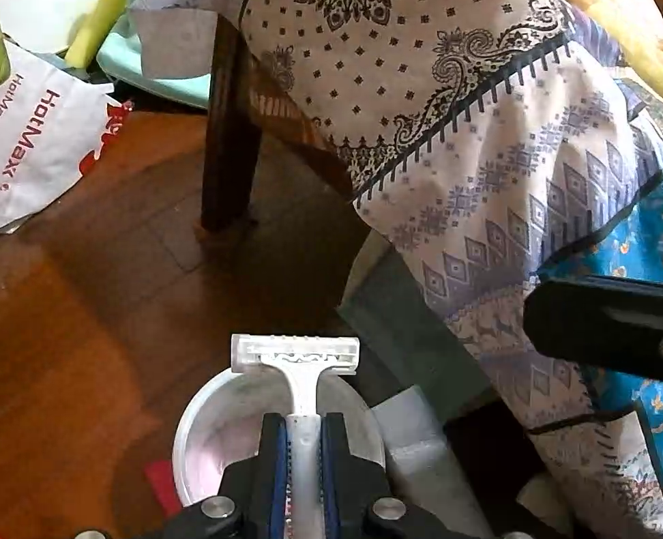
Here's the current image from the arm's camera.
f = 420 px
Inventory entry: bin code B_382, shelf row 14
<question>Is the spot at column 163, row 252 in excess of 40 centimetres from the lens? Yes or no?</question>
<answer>Yes</answer>
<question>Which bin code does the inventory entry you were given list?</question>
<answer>B_382</answer>
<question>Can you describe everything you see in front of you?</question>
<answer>I see a white razor held between dark gripper fingers, with a round white container behind it. Patterned cloth in beige, purple and blue hangs on the right, near a dark wooden leg. The floor is reddish-brown wood, and a white bag with red lettering sits at the upper left.</answer>
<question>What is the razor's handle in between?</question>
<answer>Your gripper's two fingers</answer>
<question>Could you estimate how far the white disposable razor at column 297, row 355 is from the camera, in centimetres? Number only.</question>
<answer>12.8</answer>
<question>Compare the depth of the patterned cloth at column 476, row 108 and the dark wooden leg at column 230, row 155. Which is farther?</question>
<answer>dark wooden leg</answer>
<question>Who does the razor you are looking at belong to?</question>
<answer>I can't tell who owns the razor from the photo.</answer>
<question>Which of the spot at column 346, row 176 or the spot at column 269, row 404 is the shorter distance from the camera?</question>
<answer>spot at column 346, row 176</answer>
